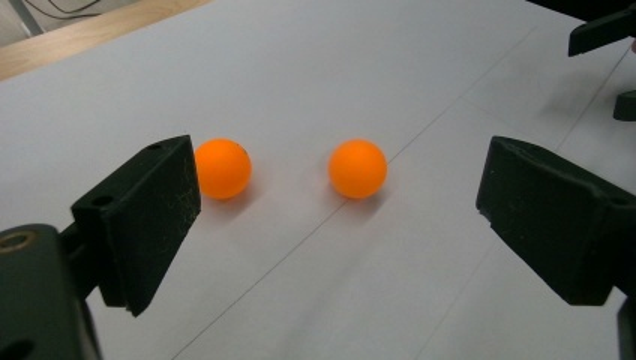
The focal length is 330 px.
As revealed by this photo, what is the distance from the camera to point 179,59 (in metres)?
0.320

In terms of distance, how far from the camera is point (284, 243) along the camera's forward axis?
0.687ft

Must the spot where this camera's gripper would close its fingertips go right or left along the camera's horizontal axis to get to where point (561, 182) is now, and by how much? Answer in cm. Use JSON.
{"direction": "right", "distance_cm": 4.8}

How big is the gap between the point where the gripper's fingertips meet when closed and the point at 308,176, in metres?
0.135

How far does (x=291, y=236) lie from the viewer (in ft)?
0.698

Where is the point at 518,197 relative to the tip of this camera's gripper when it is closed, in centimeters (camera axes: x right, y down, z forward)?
(4.6, 0.9, -2.6)

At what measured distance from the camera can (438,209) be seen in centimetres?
23.1

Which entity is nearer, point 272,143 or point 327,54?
point 272,143

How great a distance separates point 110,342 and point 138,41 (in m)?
0.294

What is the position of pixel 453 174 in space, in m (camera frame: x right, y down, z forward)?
(0.105, -0.004, 0.250)

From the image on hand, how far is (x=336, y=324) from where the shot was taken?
182mm

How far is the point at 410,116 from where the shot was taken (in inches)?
11.31

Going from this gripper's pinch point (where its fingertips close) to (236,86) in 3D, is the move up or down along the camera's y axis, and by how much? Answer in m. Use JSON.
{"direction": "up", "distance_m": 0.082}

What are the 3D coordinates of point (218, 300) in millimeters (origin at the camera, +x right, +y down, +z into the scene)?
(-57, 69, 186)

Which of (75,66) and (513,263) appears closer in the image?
(513,263)

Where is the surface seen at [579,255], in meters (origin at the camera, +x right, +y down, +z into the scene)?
(0.053, 0.015, 0.066)

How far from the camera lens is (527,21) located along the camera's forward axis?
1.318ft

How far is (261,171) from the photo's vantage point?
0.242 meters

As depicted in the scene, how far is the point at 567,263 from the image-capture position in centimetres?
6.9

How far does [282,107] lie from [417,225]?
0.151 meters

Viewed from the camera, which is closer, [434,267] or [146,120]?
[434,267]

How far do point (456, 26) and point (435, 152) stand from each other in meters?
0.215

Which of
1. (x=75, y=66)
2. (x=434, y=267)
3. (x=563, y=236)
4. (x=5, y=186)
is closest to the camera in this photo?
(x=563, y=236)

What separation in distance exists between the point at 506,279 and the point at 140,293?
0.686ft

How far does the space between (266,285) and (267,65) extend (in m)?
0.217

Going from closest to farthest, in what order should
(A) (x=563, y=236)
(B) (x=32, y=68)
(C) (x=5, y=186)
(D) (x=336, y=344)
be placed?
(A) (x=563, y=236) < (D) (x=336, y=344) < (C) (x=5, y=186) < (B) (x=32, y=68)

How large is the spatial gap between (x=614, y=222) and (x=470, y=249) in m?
0.164
